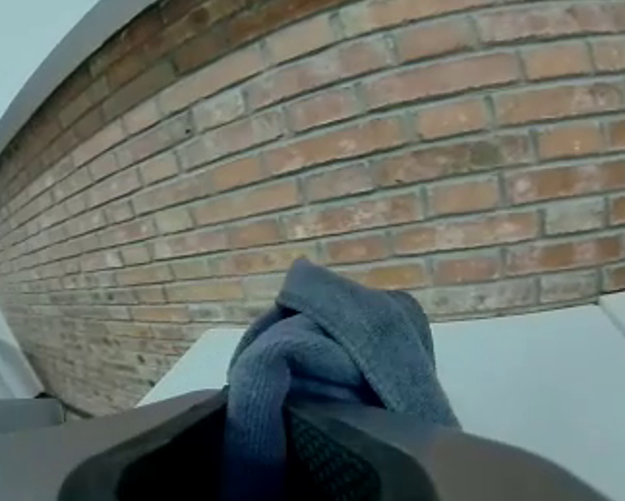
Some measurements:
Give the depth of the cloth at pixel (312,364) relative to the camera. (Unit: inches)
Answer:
3.9
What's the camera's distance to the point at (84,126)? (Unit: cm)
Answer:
55.9
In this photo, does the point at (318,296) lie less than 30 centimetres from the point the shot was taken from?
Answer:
Yes
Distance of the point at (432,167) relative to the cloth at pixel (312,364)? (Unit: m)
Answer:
0.419
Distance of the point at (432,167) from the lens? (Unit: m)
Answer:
0.437
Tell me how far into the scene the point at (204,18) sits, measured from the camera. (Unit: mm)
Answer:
415
